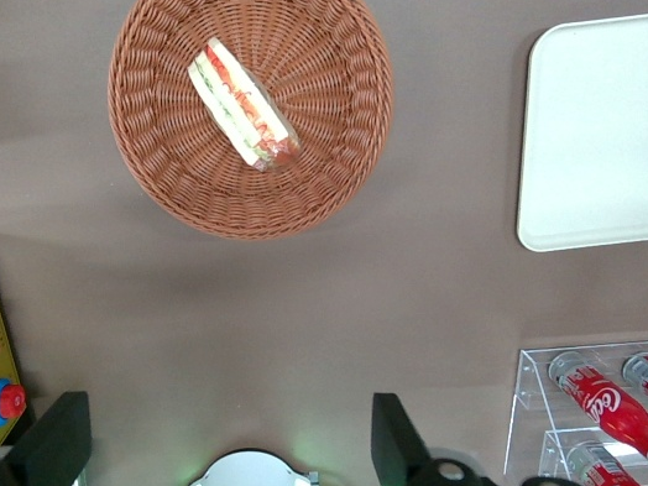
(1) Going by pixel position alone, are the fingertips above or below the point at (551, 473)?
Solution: above
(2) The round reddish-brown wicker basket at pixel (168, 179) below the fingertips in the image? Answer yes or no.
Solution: no
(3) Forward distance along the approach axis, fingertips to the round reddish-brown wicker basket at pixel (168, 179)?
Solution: 39.3 cm
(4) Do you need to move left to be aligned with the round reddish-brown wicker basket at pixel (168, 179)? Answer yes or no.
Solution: yes
